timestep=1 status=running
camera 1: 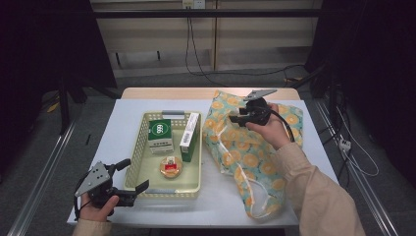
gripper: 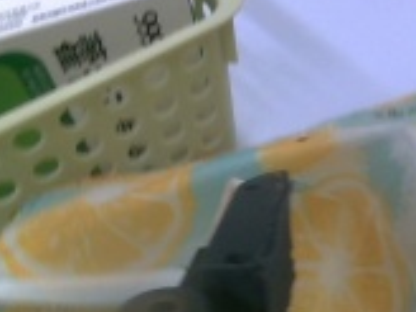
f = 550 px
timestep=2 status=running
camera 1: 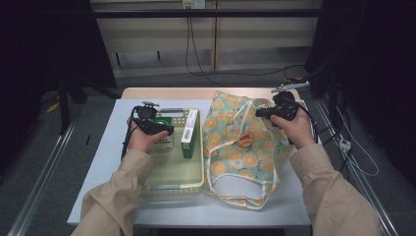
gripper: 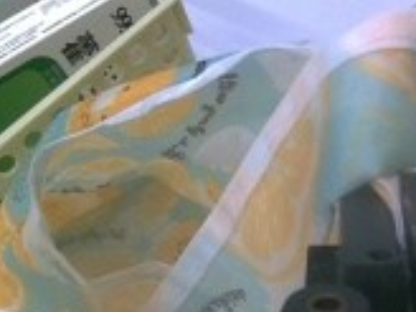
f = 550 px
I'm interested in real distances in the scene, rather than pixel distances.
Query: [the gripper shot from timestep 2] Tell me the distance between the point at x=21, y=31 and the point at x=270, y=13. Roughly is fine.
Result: That's roughly 17 centimeters.
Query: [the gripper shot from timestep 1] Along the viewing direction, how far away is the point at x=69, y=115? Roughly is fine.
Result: I'd estimate 20 centimeters.
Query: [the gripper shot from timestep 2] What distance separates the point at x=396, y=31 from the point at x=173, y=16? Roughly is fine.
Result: About 18 centimeters apart.
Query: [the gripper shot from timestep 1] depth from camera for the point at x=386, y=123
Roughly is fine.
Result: About 25 centimeters.
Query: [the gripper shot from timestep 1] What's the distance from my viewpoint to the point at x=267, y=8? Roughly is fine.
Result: Close to 33 centimeters.
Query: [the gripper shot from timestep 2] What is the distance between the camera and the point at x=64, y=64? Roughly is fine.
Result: The point at x=64, y=64 sits about 27 centimeters away.
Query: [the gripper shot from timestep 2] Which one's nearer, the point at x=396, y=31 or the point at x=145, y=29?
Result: The nearer one is the point at x=396, y=31.
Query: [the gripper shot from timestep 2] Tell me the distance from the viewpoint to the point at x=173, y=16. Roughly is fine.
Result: About 28 centimeters.
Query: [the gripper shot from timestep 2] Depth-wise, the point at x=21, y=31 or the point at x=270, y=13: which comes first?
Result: The point at x=21, y=31 is nearer the lens.
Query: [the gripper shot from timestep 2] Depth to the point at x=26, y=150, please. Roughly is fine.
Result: That's 26 centimeters.
